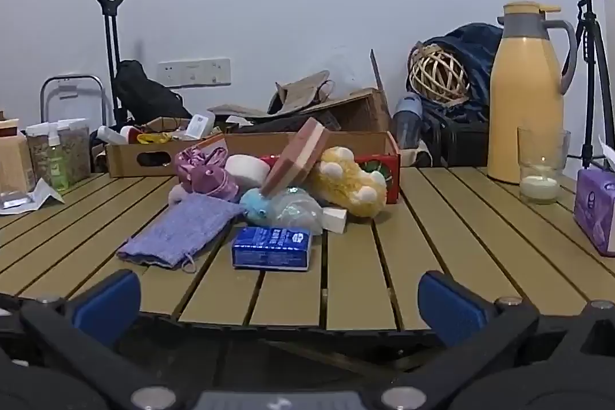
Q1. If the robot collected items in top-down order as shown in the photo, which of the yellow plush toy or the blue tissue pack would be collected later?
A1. The blue tissue pack

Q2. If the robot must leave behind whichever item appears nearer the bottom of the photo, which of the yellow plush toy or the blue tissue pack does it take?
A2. The yellow plush toy

